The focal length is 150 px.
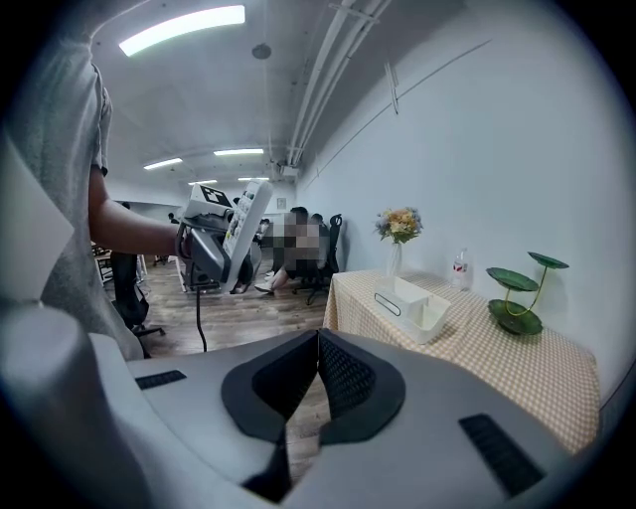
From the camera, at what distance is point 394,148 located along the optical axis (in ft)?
3.385

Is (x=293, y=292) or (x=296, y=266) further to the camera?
(x=293, y=292)

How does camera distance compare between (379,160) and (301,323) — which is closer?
(379,160)

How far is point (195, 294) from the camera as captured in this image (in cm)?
204.8

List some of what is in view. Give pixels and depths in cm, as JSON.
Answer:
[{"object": "container", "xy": [416, 305], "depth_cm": 38.4}]

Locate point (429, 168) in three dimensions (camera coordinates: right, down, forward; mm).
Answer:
(709, -567, 762)

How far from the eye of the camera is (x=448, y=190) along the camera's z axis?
668 millimetres

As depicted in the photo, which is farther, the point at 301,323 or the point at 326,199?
the point at 326,199

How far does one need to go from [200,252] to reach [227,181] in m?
6.244

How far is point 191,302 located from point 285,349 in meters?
2.646

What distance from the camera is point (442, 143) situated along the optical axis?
62.4cm

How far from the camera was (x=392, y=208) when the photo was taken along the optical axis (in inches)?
46.51

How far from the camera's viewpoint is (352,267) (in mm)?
1981

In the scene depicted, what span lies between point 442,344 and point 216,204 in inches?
24.33

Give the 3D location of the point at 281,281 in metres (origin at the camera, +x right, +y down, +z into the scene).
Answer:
(-0.531, 0.357, 2.082)

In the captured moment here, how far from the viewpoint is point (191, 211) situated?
0.177 meters

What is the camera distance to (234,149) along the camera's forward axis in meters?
3.037

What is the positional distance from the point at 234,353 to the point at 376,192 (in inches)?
62.60
